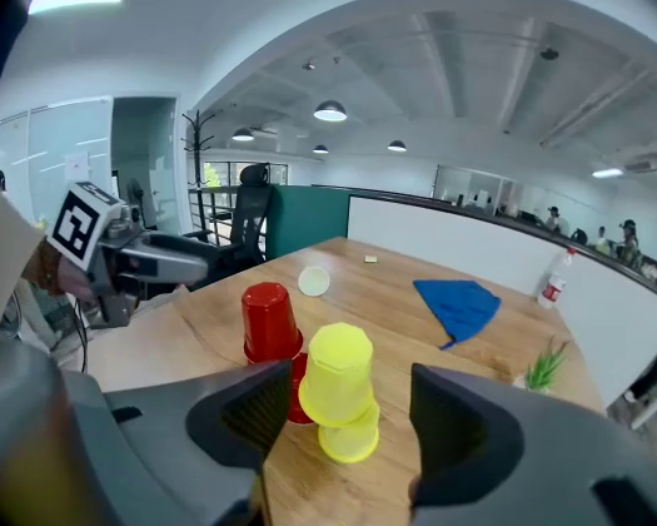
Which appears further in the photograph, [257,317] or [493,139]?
[493,139]

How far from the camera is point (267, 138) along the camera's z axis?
4.966m

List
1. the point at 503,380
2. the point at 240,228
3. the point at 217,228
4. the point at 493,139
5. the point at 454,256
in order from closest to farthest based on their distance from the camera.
the point at 503,380
the point at 454,256
the point at 240,228
the point at 217,228
the point at 493,139

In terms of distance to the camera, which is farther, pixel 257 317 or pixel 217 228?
pixel 217 228

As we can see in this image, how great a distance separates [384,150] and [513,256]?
18.740 ft

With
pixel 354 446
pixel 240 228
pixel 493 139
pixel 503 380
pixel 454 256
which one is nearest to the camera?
pixel 354 446

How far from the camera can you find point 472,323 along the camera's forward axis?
353 millimetres

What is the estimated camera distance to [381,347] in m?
0.315

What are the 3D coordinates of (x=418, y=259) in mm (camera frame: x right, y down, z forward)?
(363, -16, 712)

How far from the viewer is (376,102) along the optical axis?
3787mm

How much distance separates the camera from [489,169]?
3532 millimetres

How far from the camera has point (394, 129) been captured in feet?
15.307

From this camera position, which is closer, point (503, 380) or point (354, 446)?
point (354, 446)

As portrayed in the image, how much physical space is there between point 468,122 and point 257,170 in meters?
5.445

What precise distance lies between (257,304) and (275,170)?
6.677 metres

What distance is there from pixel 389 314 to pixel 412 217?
0.465 m

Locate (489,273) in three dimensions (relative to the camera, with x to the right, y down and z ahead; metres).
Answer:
(0.598, 0.033, 0.558)

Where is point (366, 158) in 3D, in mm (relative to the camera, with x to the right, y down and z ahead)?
(1109, -3285, 5463)

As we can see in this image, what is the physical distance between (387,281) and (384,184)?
557.7 centimetres

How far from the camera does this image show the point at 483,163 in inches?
141.23

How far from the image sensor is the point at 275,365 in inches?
3.16

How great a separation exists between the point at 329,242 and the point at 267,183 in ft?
2.383

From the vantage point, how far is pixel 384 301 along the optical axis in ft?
1.476
